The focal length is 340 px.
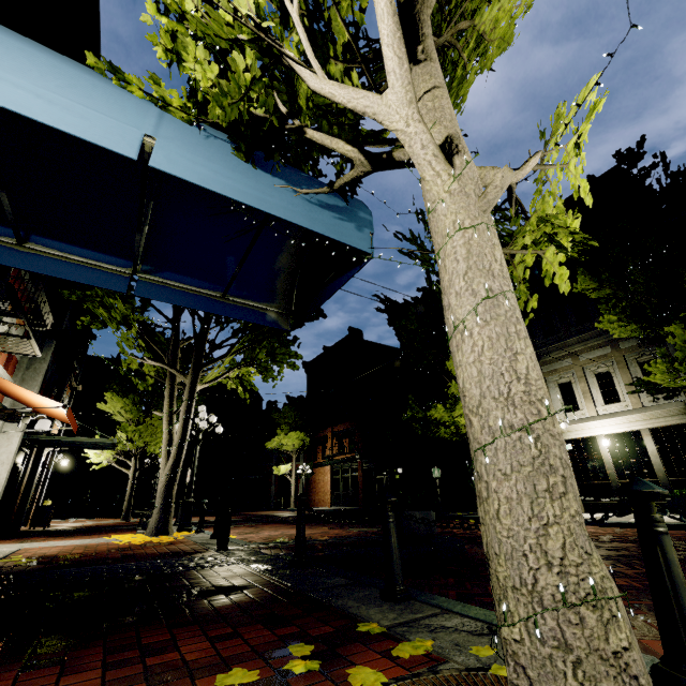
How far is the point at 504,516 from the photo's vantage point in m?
1.11

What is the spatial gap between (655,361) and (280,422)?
28.8 m

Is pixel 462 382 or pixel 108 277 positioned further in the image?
pixel 108 277

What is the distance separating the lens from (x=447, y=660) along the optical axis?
185 centimetres

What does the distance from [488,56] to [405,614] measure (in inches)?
223

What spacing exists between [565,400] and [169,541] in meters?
16.6

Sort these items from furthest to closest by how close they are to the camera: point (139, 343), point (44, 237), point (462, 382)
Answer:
point (139, 343) → point (44, 237) → point (462, 382)

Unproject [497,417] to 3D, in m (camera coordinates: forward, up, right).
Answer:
(1.23, -0.27, 0.56)

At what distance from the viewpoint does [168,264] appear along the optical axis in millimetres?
4223

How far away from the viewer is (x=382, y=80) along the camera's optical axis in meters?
3.40

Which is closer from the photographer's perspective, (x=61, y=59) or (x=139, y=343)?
(x=61, y=59)

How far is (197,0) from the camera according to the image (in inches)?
75.9

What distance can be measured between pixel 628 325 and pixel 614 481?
693 cm

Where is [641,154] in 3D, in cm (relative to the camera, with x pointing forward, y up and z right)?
(973, 534, 847)

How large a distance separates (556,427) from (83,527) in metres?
17.4

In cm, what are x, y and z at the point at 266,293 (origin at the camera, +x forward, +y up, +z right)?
(483, 70, -108)

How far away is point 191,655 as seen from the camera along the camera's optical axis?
2.04 metres

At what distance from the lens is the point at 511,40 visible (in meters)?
4.28

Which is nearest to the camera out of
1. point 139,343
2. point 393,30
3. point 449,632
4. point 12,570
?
point 393,30

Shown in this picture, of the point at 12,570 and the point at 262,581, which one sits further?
the point at 12,570

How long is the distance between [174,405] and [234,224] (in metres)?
8.04

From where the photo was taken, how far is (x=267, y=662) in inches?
77.3

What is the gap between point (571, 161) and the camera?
323cm
